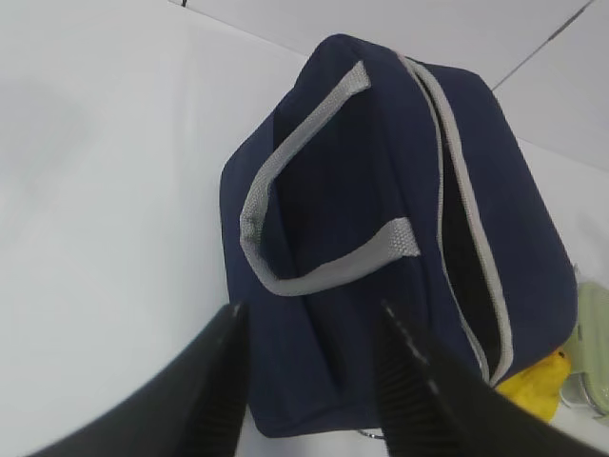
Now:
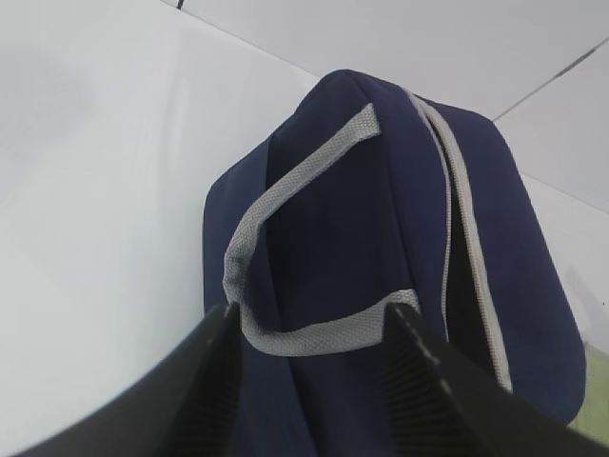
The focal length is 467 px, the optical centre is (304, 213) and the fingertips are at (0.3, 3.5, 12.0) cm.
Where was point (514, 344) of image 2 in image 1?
[505, 262]
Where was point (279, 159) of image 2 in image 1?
[282, 127]
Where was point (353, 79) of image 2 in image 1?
[344, 41]
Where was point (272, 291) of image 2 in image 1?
[285, 243]
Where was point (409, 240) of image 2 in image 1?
[402, 178]
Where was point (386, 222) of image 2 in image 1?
[381, 164]
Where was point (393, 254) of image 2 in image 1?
[388, 190]
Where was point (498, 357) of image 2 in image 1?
[490, 278]
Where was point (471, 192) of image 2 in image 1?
[459, 136]
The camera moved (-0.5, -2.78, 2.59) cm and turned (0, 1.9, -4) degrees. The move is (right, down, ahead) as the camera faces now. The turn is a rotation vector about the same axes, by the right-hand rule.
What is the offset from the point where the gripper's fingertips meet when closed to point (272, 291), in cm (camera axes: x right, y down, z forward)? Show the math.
Match in image 1: (285, 243)
Lens distortion: small
Without the rotation = (285, 243) rotated by (0, -1.9, 4) degrees = (267, 241)
Disparity in y = 241 − 291 = -50 px
Pixels from centre = 241 − 213 = 28 px
Depth = (focal length × move down − pixels from centre × move ahead) / disparity = (467 × (-2.78) − 28 × 2.59) / (-50) = (-1298.26 − 72.52) / (-50) = -1370.78 / (-50) = 27.4 cm
Right of the camera = (x − centre x) × depth / focal length = (272 − 304) × 27.4 / 467 = -1.9 cm
Down from the camera = (y − centre y) × depth / focal length = (291 − 213) × 27.4 / 467 = 4.6 cm
Offset = (right, down, depth) − fingertips = (-1.9, 4.6, 27.4) − (0.3, 3.5, 12.0) = (-2.2, 1.1, 15.4) cm
If I closed now, would that point be between the fingertips? no
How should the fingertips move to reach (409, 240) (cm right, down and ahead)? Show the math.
Match in image 1: (402, 178)
Lens distortion: small
Without the rotation = (402, 178) rotated by (0, -1.9, 4) degrees = (388, 185)
Disparity in y = 185 − 240 = -55 px
Pixels from centre = 185 − 213 = -28 px
Depth = (focal length × move down − pixels from centre × move ahead) / disparity = (467 × (-2.78) − (-28) × 2.59) / (-55) = (-1298.26 − (-72.52)) / (-55) = -1225.74 / (-55) = 22.3 cm
Right of the camera = (x − centre x) × depth / focal length = (409 − 304) × 22.3 / 467 = 5.0 cm
Down from the camera = (y − centre y) × depth / focal length = (240 − 213) × 22.3 / 467 = 1.3 cm
Offset = (right, down, depth) − fingertips = (5.0, 1.3, 22.3) − (0.3, 3.5, 12.0) = (4.7, -2.2, 10.3) cm
If I closed now, would that point be between the fingertips? no
